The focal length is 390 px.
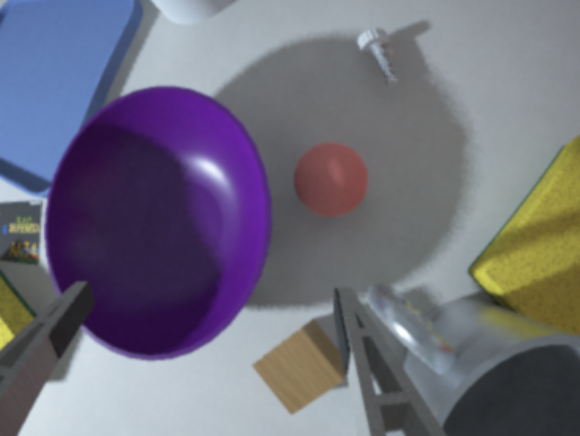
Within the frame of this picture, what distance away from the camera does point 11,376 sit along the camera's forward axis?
74mm

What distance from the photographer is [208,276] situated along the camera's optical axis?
0.23 metres

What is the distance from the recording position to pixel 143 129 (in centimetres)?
22.5

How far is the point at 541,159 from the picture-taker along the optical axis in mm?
196

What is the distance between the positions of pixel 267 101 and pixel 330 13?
0.253 feet

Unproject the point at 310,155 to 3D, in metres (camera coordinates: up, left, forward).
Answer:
(0.032, -0.010, 0.192)

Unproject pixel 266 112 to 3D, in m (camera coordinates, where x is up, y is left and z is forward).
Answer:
(0.067, 0.015, 0.238)

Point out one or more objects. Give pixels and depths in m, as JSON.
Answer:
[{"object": "bolt", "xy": [376, 46], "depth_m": 0.213}, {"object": "cube", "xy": [302, 367], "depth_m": 0.182}, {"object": "ball", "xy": [330, 180], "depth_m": 0.184}, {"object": "mug", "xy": [519, 406], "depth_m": 0.156}, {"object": "bowl", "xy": [159, 221], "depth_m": 0.242}, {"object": "sponge", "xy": [566, 238], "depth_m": 0.160}]

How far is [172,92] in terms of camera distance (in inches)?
7.69

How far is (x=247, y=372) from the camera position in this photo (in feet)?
0.73

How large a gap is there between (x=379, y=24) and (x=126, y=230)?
0.22 m

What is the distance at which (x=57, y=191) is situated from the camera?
211mm

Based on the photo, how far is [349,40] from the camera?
0.23 m

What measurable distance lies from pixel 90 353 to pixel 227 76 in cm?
22.5
